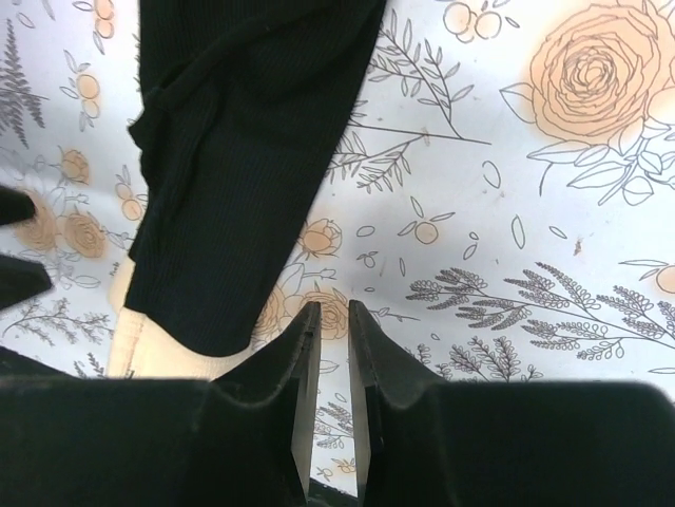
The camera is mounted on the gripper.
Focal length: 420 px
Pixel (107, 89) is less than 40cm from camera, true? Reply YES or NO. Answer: YES
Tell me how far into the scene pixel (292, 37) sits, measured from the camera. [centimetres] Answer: 13.6cm
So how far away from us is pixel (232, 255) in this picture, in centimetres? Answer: 17.2cm
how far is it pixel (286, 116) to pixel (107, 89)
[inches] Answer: 4.0in
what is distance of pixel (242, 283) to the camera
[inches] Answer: 6.9in
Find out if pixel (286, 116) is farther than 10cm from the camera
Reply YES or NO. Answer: YES
